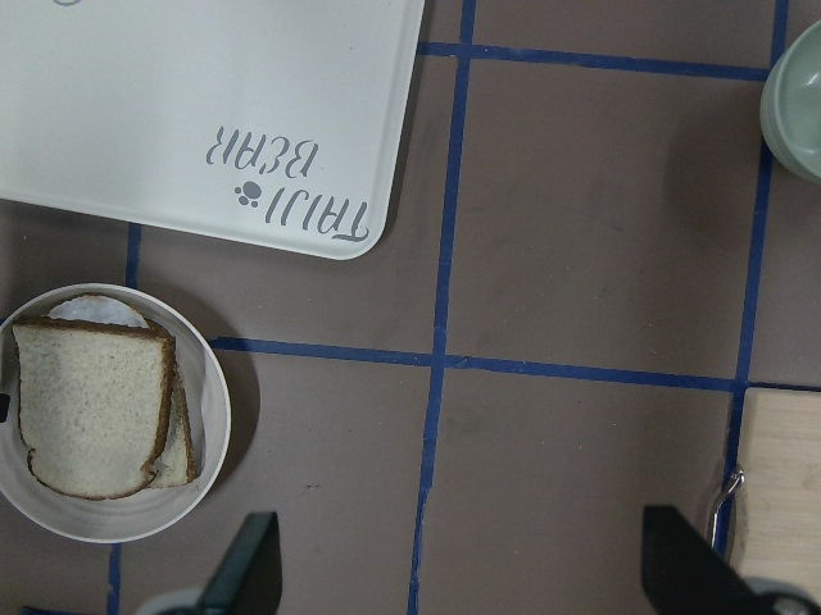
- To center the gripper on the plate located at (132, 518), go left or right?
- left
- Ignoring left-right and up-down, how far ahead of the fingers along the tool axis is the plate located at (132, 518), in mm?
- 294 millimeters
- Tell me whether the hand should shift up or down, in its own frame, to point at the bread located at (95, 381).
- down
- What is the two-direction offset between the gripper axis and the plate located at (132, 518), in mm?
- 234 millimeters left and 142 millimeters down
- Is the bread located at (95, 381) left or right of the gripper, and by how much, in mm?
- 243 millimeters left
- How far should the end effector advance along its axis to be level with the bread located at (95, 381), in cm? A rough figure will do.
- 27 centimeters
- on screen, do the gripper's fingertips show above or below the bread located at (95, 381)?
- below
